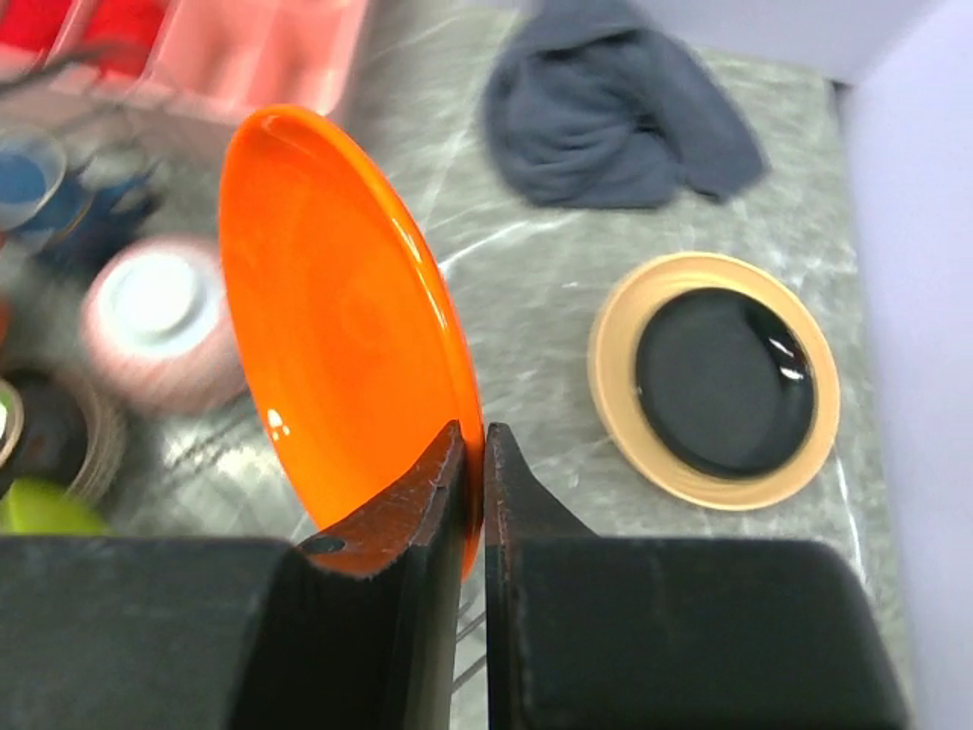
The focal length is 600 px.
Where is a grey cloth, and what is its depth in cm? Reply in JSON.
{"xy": [624, 99], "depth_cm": 48.9}
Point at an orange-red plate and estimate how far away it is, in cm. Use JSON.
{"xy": [342, 327], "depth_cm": 20.2}
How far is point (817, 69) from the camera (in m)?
0.597
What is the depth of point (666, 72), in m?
0.487
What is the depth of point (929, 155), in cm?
51.2
